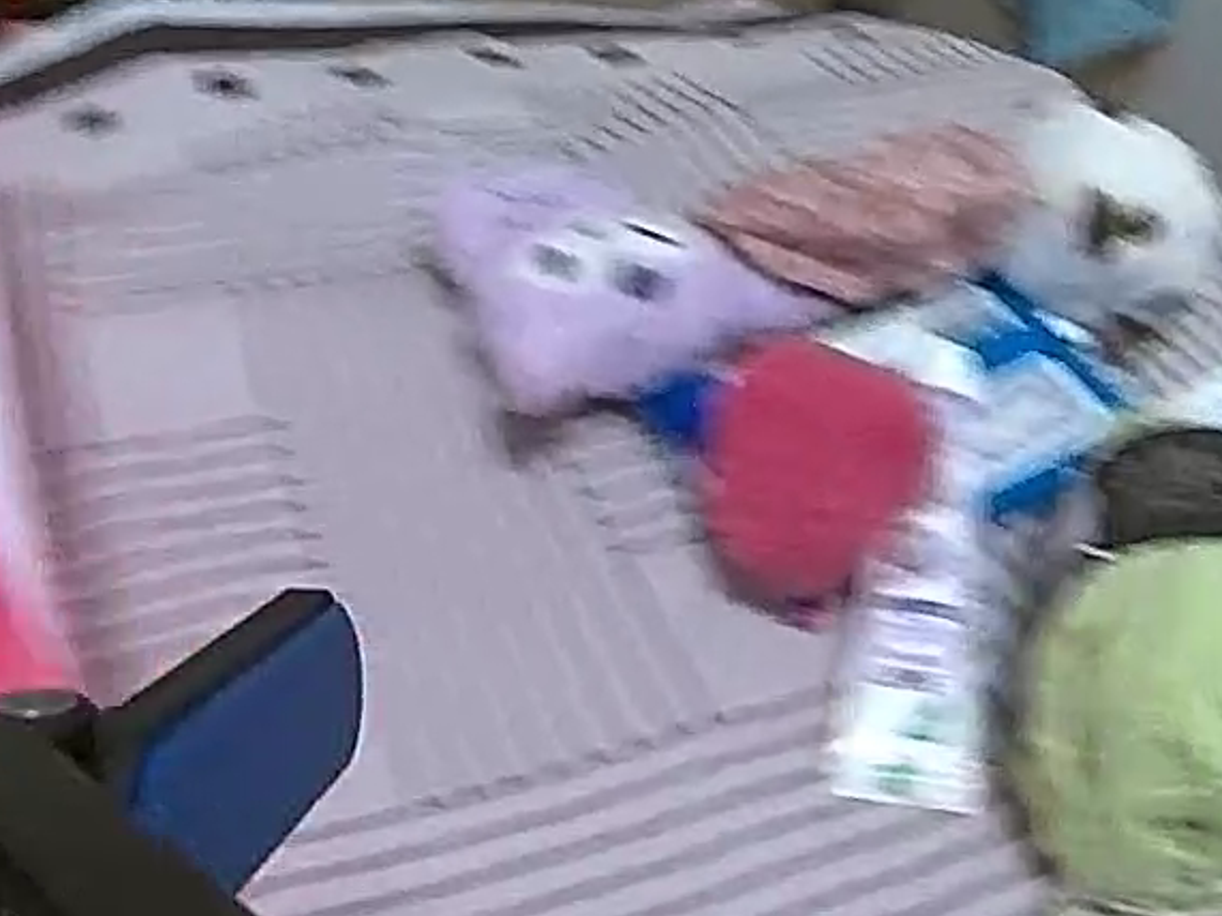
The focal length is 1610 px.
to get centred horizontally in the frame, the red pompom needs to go left.
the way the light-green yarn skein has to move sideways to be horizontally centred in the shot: left.
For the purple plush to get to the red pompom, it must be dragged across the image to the right.
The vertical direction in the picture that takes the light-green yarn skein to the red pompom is up.
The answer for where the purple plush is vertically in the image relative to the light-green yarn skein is up.
